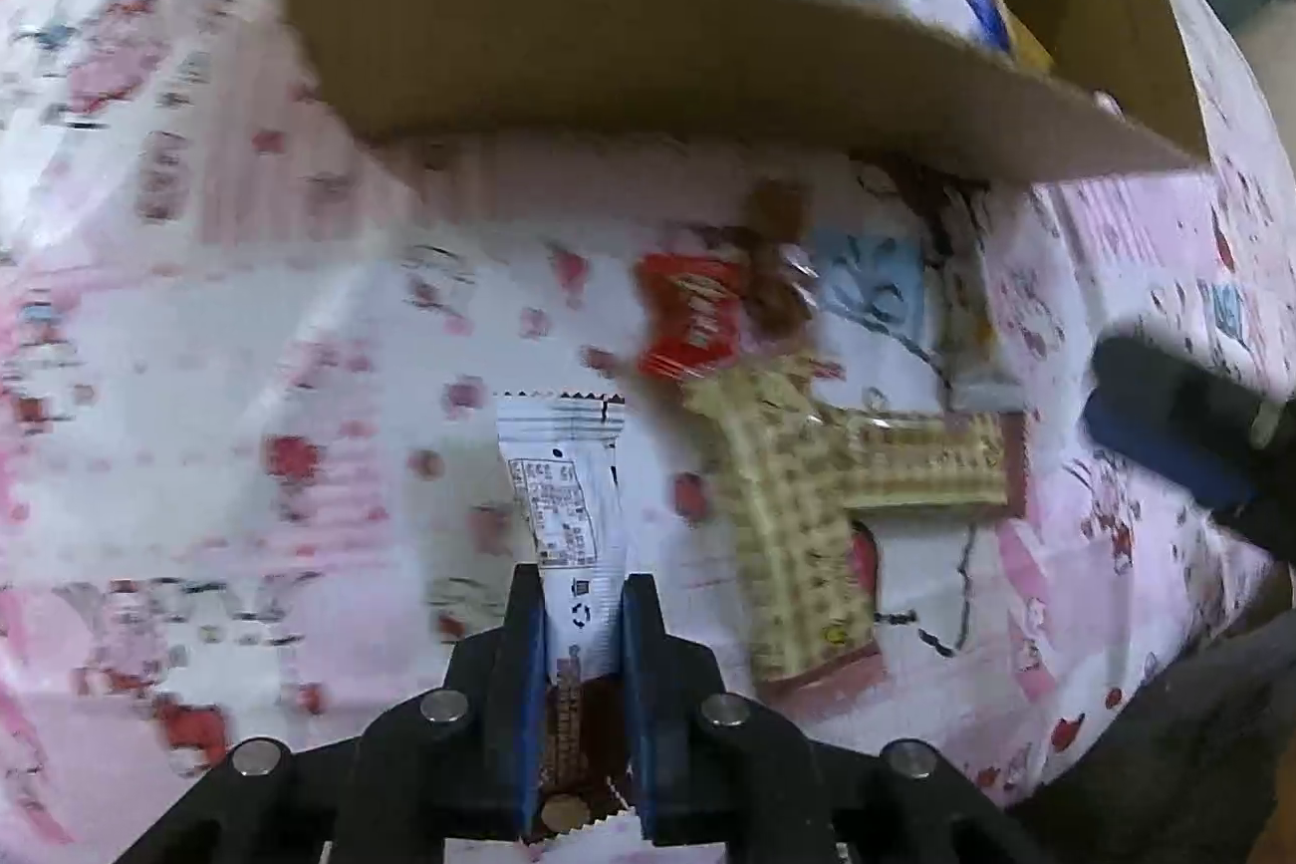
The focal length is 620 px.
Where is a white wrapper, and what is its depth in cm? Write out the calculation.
Pixel: (557, 445)
Edge pixels: (560, 398), (565, 660)
Apparent size = √((565 − 560)² + (660 − 398)²) = 262 px
Real size ≈ 5.1 cm
Depth = focal length × real size / apparent size = 620 × 5.1 / 262 = 12.1 cm
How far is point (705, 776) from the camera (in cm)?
6.9
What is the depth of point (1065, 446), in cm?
17.7
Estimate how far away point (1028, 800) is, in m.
0.16
